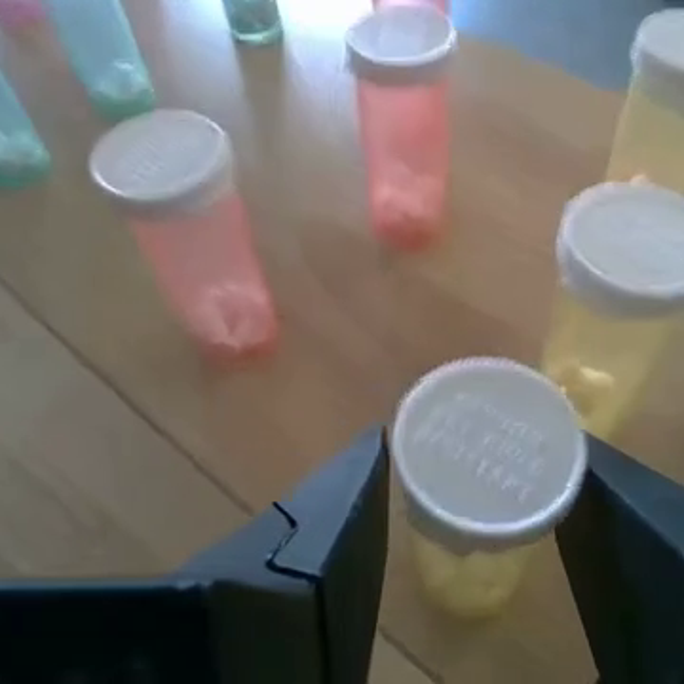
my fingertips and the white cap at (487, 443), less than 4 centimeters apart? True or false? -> true
